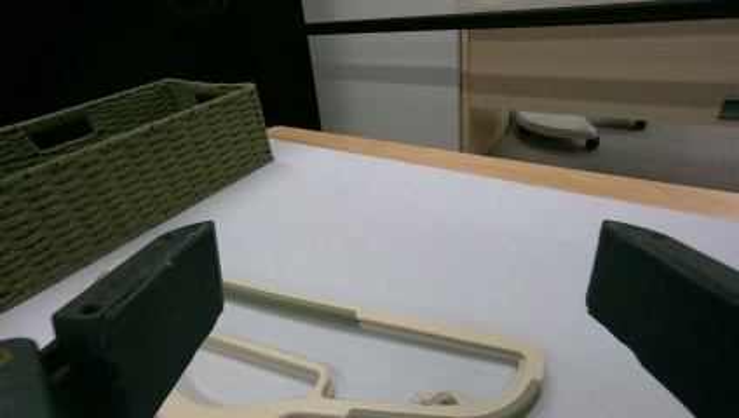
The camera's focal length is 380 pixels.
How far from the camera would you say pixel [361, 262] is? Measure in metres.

0.369 meters, roughly.

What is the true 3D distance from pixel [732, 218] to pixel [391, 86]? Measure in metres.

Somewhere around 1.470 meters.

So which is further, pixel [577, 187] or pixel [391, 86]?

Looks like pixel [391, 86].

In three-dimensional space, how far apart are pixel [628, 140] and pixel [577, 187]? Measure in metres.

Roughly 1.674 meters.

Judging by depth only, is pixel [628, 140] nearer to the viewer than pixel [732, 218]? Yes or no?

No

